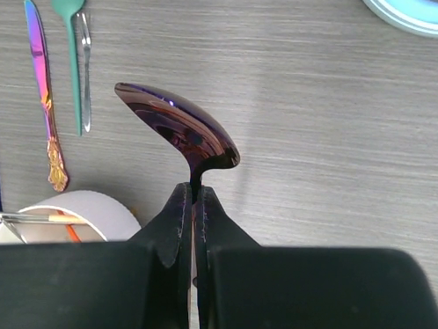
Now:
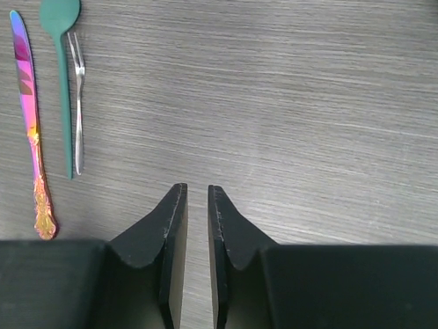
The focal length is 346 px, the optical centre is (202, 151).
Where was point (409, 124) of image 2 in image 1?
[338, 69]
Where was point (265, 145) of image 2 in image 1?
[236, 93]
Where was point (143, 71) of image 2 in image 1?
[139, 43]
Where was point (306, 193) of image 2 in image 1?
[269, 128]
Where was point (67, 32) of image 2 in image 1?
[76, 15]
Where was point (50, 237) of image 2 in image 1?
[62, 188]
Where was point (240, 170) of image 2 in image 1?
[219, 114]
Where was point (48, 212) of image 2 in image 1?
[60, 166]
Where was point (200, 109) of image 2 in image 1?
[186, 69]
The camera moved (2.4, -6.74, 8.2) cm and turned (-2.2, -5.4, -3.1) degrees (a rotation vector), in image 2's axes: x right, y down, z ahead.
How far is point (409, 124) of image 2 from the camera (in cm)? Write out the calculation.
Same point in image 1: (338, 69)
Lens distortion: small
Corrected for the turn = (338, 69) rotated by (2.2, 5.4, 3.1) degrees = (384, 60)
Disparity in y = 60 − 124 = -64 px
Pixels from centre = 60 − 151 = -91 px
Depth = (focal length × move down − pixels from centre × move ahead) / disparity = (346 × (-6.74) − (-91) × 8.2) / (-64) = (-2332.04 − (-746.2)) / (-64) = -1585.84 / (-64) = 24.8 cm
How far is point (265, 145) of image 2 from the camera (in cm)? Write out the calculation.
Same point in image 1: (236, 93)
Lens distortion: small
Corrected for the turn = (236, 93) rotated by (2.2, 5.4, 3.1) degrees = (273, 81)
Disparity in y = 81 − 145 = -64 px
Pixels from centre = 81 − 151 = -70 px
Depth = (focal length × move down − pixels from centre × move ahead) / disparity = (346 × (-6.74) − (-70) × 8.2) / (-64) = (-2332.04 − (-574)) / (-64) = -1758.04 / (-64) = 27.5 cm
